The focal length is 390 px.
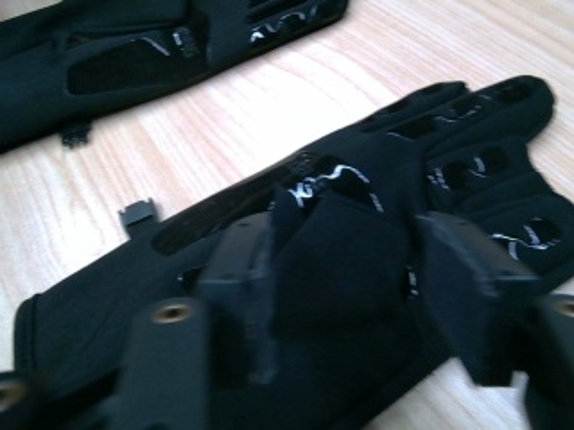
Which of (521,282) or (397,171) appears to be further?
(397,171)

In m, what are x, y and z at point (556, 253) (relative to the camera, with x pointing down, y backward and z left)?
(0.013, -0.125, -0.091)

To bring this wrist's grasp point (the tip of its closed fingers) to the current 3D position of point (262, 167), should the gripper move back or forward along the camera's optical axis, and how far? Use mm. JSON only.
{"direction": "forward", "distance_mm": 56}

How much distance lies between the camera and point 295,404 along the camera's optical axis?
95 millimetres

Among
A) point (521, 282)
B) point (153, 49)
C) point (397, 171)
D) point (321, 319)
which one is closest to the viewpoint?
point (521, 282)

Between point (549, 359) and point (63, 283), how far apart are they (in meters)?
0.135

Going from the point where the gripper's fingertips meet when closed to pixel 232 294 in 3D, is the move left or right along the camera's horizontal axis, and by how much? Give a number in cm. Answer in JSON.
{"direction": "left", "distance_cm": 2.7}

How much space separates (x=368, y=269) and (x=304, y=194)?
0.034 metres

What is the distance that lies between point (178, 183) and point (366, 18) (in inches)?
5.42

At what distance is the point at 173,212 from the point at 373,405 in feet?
0.337

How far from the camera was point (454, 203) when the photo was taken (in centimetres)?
13.2

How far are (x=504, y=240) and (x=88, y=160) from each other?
172 mm

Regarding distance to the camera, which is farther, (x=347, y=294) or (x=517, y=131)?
(x=517, y=131)

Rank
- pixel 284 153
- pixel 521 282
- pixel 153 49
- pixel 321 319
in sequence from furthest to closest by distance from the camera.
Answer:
pixel 153 49 > pixel 284 153 > pixel 321 319 > pixel 521 282

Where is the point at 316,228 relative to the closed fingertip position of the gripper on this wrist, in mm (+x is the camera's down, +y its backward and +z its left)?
(-2, -5, 8)

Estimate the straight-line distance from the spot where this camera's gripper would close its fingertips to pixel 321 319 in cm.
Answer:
2.4

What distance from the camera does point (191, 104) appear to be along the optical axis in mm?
191

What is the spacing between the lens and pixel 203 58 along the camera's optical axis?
7.71 inches

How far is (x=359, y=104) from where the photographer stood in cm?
18.0

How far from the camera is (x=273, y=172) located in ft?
0.475

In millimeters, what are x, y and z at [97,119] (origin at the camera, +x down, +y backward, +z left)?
(-46, -192, 90)

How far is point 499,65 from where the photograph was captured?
0.184 meters

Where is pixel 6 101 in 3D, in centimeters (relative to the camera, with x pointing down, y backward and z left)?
(-5.1, -18.2, 12.4)

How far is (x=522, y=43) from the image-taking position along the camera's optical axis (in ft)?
0.621

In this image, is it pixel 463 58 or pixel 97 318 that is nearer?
pixel 97 318

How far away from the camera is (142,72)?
19.2cm

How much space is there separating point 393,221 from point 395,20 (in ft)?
0.459
